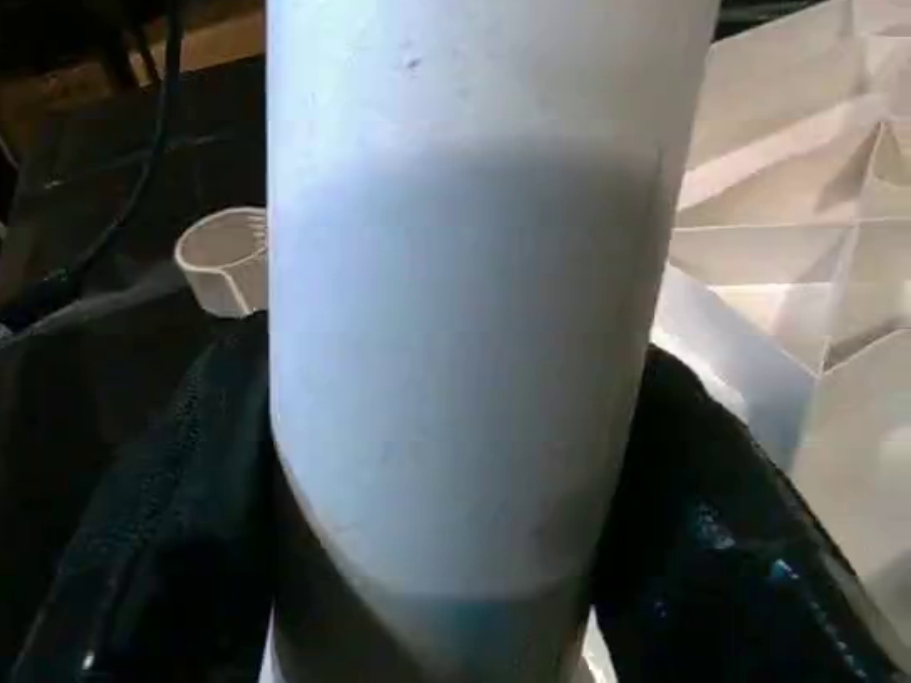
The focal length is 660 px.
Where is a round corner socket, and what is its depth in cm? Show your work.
Position in the image: (225, 255)
Opposite edges: (219, 212), (221, 316)
Size in the image = √((221 - 219)² + (316 - 212)²) = 104 px
Real size ≈ 5.9 cm
Depth = focal length × real size / size in the image = 660 × 5.9 / 104 = 37.4 cm
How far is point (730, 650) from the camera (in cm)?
6.1
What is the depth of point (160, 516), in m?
0.06
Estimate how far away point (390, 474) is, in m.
0.07
